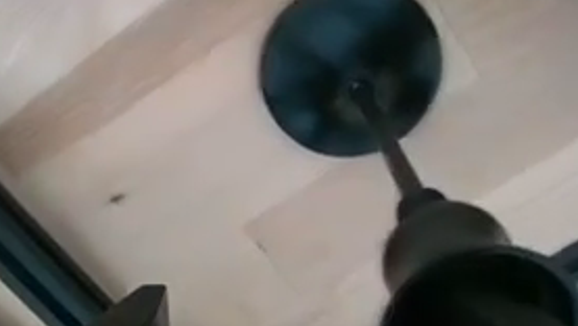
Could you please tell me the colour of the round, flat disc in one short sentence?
The disc is very dark, close to black.
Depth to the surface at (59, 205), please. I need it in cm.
27.8
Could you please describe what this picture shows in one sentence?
A dark object with a round disc at one end, a thin stem and a wider rounded part near the camera is seen above a pale wooden surface.
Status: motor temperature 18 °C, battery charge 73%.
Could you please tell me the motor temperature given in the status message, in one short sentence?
The motor temperature is 18 °C.
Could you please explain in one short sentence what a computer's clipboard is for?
It temporarily holds copied or cut data so that it can be pasted elsewhere.
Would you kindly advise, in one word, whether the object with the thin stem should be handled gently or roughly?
Gently
